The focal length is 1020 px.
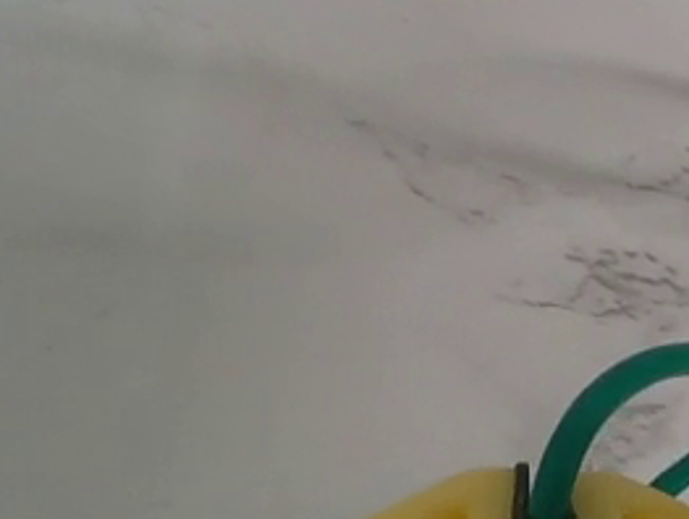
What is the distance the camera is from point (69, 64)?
0.182 m

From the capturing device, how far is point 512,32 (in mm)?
199

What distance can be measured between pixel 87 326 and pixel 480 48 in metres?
0.088

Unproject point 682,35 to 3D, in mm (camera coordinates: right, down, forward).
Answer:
(71, -48, 207)

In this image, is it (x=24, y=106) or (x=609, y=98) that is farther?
(x=609, y=98)

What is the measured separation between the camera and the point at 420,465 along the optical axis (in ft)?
0.592

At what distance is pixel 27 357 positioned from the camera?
173 mm

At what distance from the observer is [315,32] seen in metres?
0.192

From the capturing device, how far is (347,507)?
0.581 feet

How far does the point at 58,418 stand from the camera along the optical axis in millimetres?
172

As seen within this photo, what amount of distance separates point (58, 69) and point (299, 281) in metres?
0.054

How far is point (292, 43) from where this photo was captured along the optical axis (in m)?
0.190

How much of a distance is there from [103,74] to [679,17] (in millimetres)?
116

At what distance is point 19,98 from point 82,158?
0.014 meters

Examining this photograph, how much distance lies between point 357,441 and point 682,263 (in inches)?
2.90

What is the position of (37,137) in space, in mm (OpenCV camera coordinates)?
(-49, -20, 179)

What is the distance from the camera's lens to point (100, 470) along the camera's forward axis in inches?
6.75

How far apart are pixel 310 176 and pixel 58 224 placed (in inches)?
1.65

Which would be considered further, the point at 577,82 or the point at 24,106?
the point at 577,82

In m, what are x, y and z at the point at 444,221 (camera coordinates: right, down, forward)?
(0.019, -0.007, 0.190)

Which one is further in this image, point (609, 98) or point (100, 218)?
point (609, 98)
